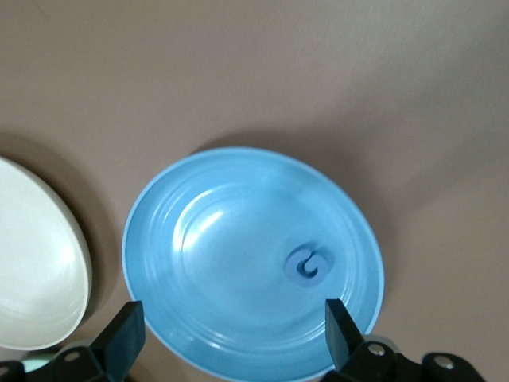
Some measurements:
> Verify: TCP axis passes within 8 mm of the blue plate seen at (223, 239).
No
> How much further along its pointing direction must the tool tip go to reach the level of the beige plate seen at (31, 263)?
Approximately 134 mm
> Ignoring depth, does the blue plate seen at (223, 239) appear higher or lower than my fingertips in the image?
Higher
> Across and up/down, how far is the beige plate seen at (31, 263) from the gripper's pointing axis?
Left by 208 mm, down by 26 mm
